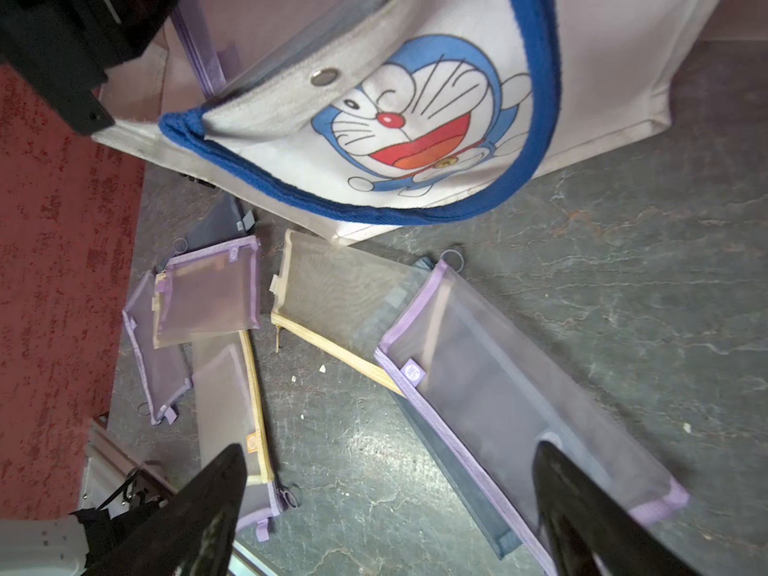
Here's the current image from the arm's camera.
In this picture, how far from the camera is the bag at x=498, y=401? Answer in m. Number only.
0.288
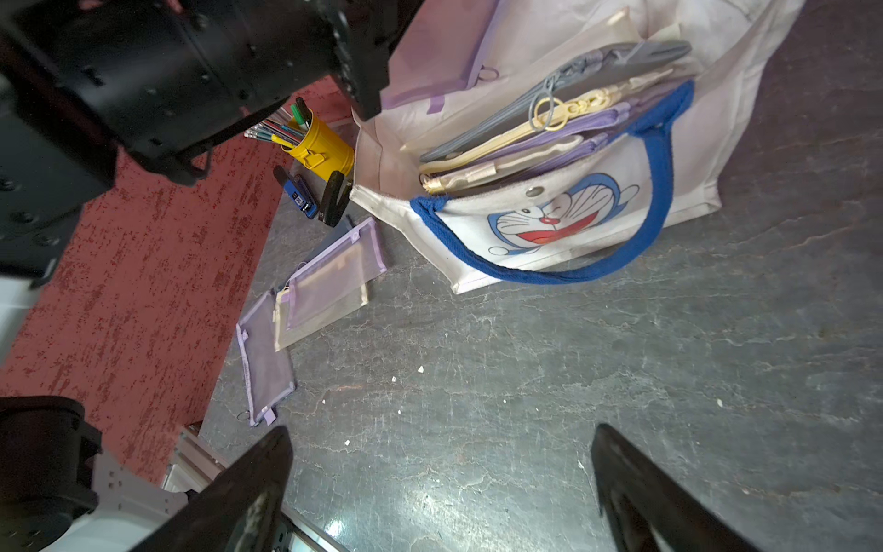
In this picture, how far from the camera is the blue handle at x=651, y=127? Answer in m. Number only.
0.183
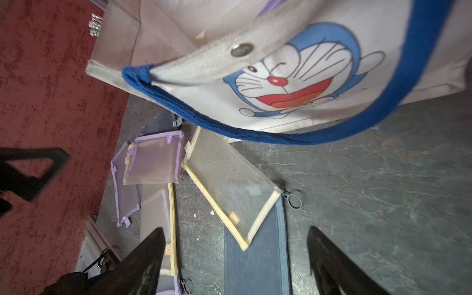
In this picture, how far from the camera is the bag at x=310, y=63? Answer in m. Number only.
0.128
